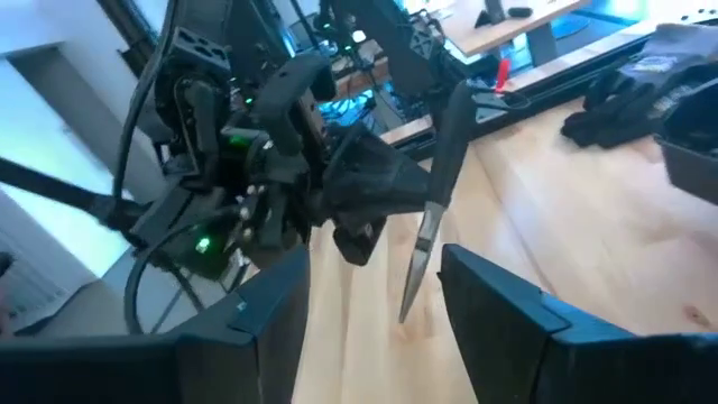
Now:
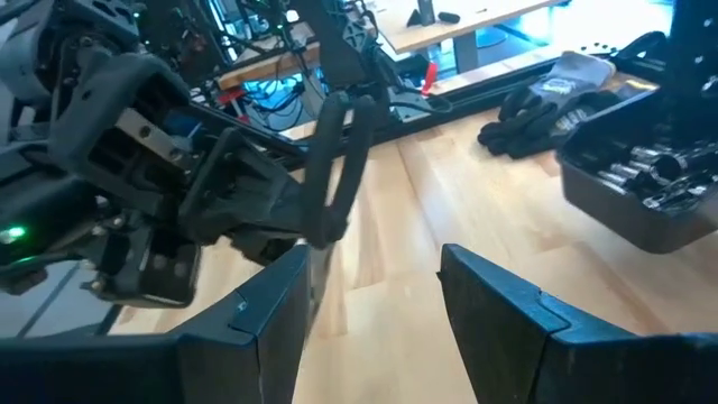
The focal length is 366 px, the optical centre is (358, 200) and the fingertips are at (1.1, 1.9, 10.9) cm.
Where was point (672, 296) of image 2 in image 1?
out of view
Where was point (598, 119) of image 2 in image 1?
[705, 91]
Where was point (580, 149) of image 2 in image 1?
[686, 128]
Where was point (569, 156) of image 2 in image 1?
[673, 137]
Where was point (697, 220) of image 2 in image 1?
out of view
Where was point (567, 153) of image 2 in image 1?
[669, 133]
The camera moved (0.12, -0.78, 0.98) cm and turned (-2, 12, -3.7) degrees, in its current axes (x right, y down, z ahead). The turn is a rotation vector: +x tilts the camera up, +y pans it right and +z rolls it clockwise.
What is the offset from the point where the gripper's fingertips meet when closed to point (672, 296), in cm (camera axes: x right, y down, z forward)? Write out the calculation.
Match in image 1: out of view, so can't triangulate
Depth ≈ 25.6 cm
Right of the camera ≈ 22.3 cm
Down from the camera ≈ 6.8 cm
Offset = (right, down, depth) − fingertips = (22.3, 6.8, 25.6) − (1.1, 1.9, 10.9) = (21.2, 4.9, 14.7) cm
Is that point where the fingertips would close? no
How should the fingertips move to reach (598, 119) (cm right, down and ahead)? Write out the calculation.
Match in image 1: (705, 91)
Lens distortion: small
With the camera's turn undone = (705, 91) rotated by (2, -12, 3.7) degrees = (590, 112)
Shift in x = 590 − 598 = -8 px, too small to triangulate
Depth ≈ 26.9 cm
Right of the camera ≈ 17.9 cm
Down from the camera ≈ -6.0 cm
Offset = (right, down, depth) − fingertips = (17.9, -6.0, 26.9) − (1.1, 1.9, 10.9) = (16.8, -7.9, 16.0) cm
Is that point where the fingertips would close? no
